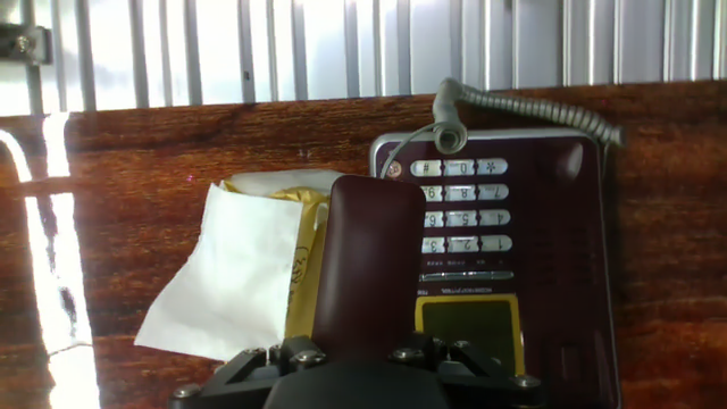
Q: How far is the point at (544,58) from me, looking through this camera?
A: roughly 0.392 m
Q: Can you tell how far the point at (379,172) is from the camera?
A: roughly 0.366 m
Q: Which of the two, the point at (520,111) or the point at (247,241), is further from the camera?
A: the point at (520,111)
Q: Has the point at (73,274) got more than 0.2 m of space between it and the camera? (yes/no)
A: yes
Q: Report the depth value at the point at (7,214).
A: roughly 0.393 m
